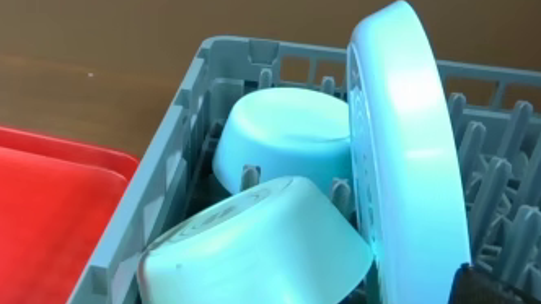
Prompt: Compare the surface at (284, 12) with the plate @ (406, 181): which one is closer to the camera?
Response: The plate @ (406, 181).

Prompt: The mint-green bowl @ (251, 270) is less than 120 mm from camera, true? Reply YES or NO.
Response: NO.

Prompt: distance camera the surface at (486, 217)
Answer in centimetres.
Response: 36.6 cm.

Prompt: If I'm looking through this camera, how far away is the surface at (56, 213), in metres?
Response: 0.388 m.

